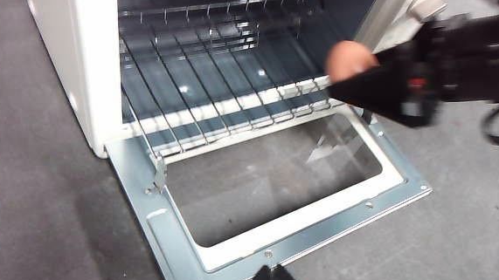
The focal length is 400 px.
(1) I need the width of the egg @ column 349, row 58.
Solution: Approx. 3.9 cm
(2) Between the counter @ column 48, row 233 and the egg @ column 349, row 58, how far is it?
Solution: Approx. 29.5 cm
